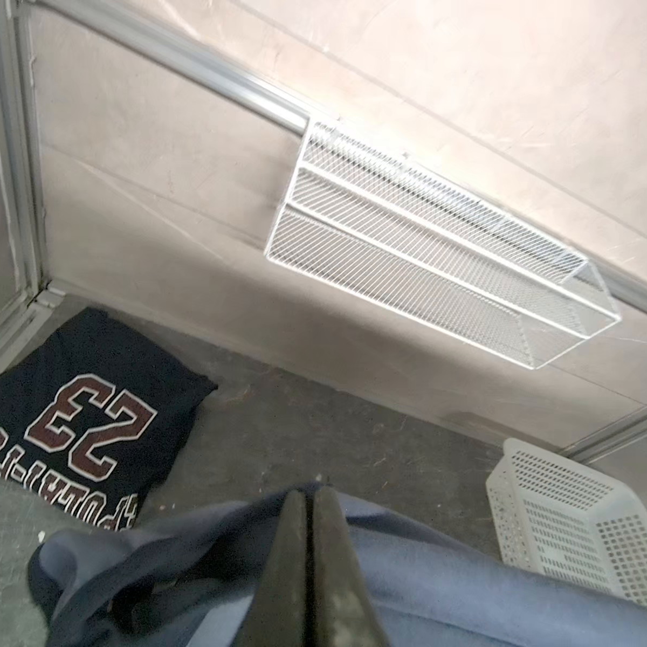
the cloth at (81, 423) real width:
25 cm.
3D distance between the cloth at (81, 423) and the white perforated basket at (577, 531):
94 cm.
